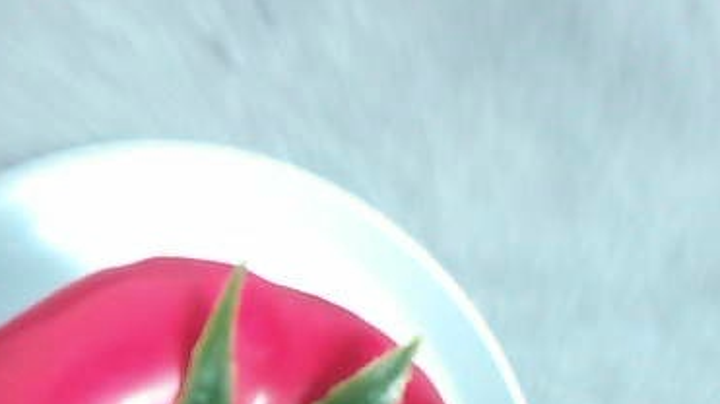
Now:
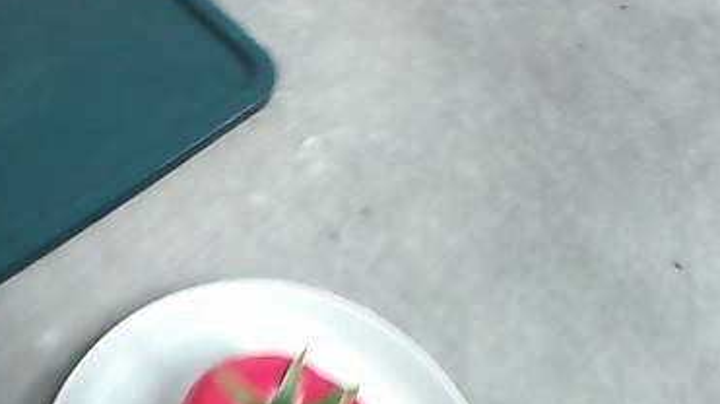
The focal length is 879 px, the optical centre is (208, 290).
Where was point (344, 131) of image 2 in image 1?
out of view
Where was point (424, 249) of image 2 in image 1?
[353, 49]
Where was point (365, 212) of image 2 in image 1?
[260, 5]
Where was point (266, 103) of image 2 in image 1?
out of view
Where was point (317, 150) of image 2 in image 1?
out of view
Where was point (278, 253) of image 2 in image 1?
[138, 91]
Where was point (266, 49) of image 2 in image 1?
out of view
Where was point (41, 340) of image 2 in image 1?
out of view
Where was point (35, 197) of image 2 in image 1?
out of view
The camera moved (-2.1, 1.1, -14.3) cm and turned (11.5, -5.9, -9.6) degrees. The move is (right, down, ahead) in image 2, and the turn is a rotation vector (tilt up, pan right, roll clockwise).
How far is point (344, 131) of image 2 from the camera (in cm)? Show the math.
In image 1: out of view, so can't triangulate
Depth by eye ≈ 46.5 cm
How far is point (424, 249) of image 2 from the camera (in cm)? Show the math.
In image 1: (353, 49)
Lens distortion: small
Without the rotation = (353, 49) rotated by (-11.5, 5.9, 9.6) degrees = (465, 262)
Disparity in x = 465 - 424 = 41 px
Pixels from centre = 465 - 208 = 257 px
Depth = (focal length × move right - pixels from centre × move ahead) / disparity = (879 × (-2.1) - 257 × (-14.3)) / 41 = (-1845.9 - (-3675.1)) / 41 = 1829.2 / 41 = 44.6 cm
